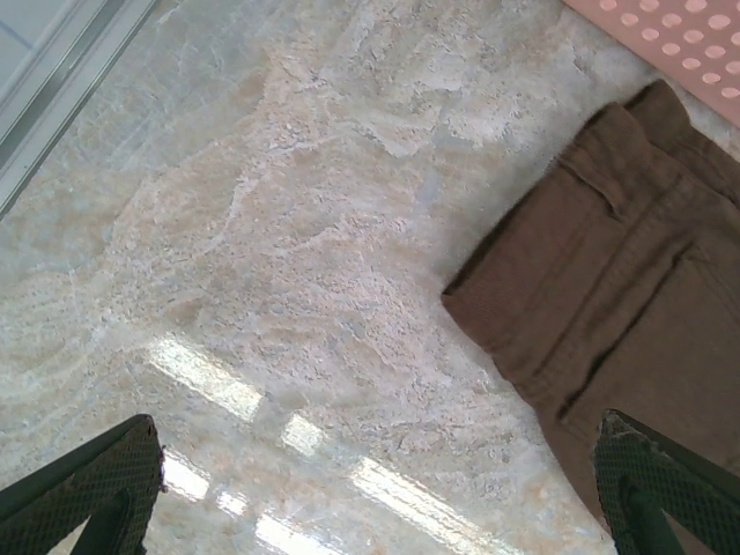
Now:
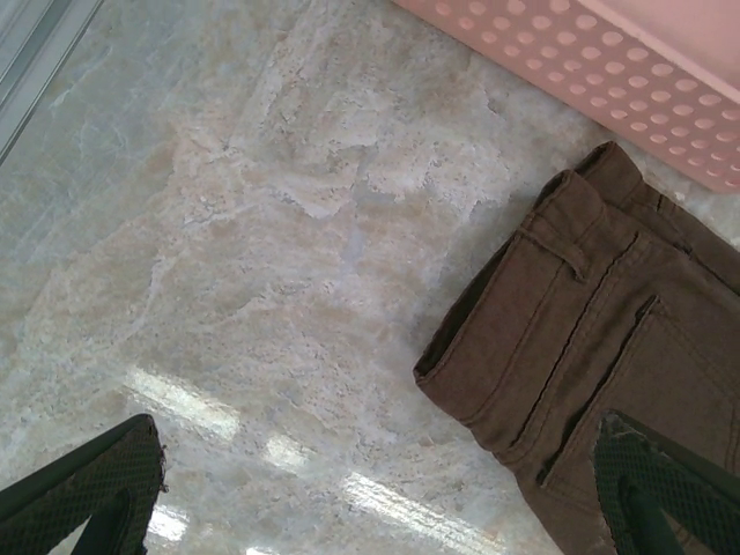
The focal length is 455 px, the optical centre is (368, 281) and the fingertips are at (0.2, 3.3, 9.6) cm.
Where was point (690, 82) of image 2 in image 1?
out of view
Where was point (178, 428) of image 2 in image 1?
[244, 345]
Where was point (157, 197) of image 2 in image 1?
[246, 120]
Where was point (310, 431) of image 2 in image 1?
[369, 365]
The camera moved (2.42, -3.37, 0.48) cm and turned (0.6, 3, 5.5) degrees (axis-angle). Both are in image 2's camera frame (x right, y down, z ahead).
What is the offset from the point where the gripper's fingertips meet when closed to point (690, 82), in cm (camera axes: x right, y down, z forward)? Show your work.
In image 1: out of view, so can't triangulate
Depth by eye ≈ 21.3 cm
Right of the camera ≈ 15.3 cm
Down from the camera ≈ -9.5 cm
From the fingertips = (right, down, depth) - fingertips = (15.3, -9.5, 21.3) - (0.2, 3.3, 9.6) = (15.1, -12.8, 11.7) cm
Would the fingertips close on that exact spot? no
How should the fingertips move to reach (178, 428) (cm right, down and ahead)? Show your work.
In image 1: (244, 345)
Lens distortion: small
Corrected for the turn = (244, 345) rotated by (-0.6, -3, -5.5) degrees = (225, 364)
Shift in y = 364 - 428 = -64 px
Pixels from centre = 364 - 281 = 83 px
Depth = (focal length · move down - pixels from centre · move ahead) / shift = (455 · (-3.37) - 83 · 0.48) / (-64) = (-1533.35 - 39.84) / (-64) = -1573.19 / (-64) = 24.6 cm
Right of the camera = (x - centre x) · depth / focal length = (178 - 368) · 24.6 / 455 = -10.3 cm
Down from the camera = (y - centre y) · depth / focal length = (428 - 281) · 24.6 / 455 = 7.9 cm
From the fingertips = (right, down, depth) - fingertips = (-10.3, 7.9, 24.6) - (0.2, 3.3, 9.6) = (-10.5, 4.6, 15.0) cm
Would the fingertips close on that exact spot? no
